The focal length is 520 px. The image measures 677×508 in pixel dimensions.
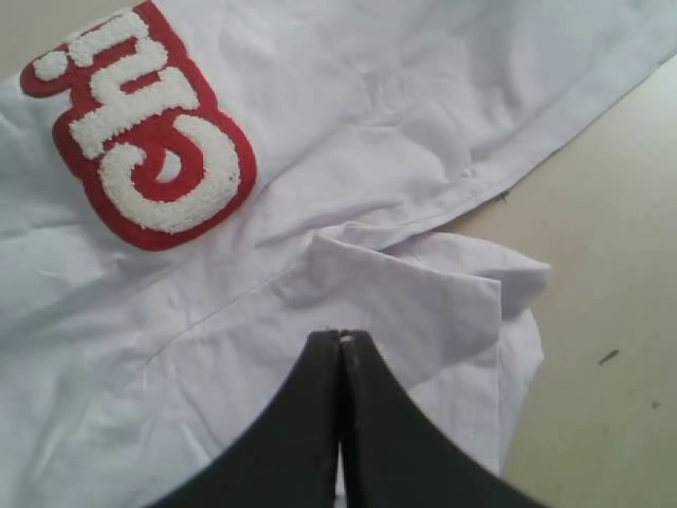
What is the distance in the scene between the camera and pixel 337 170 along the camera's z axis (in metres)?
0.273

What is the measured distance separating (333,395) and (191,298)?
0.569 feet

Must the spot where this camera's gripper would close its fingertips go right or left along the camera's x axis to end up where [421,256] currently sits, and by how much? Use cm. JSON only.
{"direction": "right", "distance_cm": 4.3}

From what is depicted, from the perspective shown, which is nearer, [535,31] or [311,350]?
[311,350]

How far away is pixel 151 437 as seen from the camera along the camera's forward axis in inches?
9.73

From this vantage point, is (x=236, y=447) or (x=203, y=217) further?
(x=203, y=217)

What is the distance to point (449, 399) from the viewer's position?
0.856ft

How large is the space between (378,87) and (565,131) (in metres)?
0.121

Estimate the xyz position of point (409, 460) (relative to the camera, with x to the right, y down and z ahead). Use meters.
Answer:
(0.010, 0.030, 0.069)

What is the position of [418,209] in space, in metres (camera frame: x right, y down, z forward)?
(0.044, -0.012, 0.281)

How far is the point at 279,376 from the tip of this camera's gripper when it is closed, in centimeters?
12.1

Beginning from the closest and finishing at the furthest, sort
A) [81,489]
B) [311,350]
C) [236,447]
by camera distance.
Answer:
[236,447], [311,350], [81,489]

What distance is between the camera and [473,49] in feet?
1.097

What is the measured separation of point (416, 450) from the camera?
0.234 ft

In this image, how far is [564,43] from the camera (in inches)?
13.31

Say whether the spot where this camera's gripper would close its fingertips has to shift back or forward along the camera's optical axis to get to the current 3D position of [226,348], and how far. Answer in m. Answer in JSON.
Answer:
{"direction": "forward", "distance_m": 0.120}

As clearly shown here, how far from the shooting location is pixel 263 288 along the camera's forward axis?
24.5cm

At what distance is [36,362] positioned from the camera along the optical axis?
0.258 meters

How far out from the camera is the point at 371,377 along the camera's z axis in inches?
3.67

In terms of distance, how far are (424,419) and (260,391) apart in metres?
0.164

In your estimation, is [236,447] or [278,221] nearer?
[236,447]

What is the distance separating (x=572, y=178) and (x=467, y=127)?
72 millimetres

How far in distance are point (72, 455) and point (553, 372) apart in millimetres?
243

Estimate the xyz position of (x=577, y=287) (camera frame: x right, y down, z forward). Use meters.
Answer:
(0.136, 0.032, 0.296)

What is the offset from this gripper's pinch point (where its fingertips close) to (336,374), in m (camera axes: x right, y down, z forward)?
(-0.002, -0.006, -0.024)

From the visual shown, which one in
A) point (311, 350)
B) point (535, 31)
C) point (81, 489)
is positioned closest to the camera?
point (311, 350)

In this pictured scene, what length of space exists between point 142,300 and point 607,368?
0.246 meters
